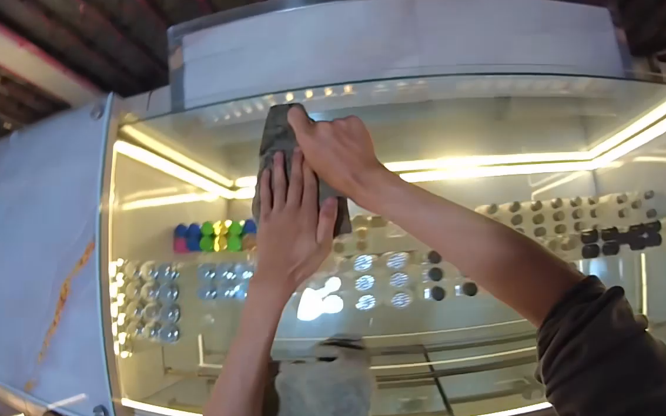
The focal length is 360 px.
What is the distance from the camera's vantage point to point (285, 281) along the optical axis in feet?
1.30

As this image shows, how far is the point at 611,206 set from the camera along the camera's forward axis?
0.63m

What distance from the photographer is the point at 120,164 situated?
28.46 inches

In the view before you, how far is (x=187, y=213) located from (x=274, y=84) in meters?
0.36

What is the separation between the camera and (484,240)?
33.6 cm

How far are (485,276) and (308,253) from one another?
0.641 feet

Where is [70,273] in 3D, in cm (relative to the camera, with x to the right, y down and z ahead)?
(-40.4, 10.2, 44.4)

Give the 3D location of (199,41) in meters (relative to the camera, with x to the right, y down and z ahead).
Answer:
(-0.308, -0.392, 0.740)

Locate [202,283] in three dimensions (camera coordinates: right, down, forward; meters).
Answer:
(-0.206, 0.120, 0.538)

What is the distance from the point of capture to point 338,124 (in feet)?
1.31

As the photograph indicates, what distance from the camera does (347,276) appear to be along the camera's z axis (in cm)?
59.5

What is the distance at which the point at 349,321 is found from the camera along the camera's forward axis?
90.1 cm

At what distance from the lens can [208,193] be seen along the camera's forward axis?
3.082 ft

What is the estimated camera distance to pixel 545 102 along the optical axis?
88.4cm
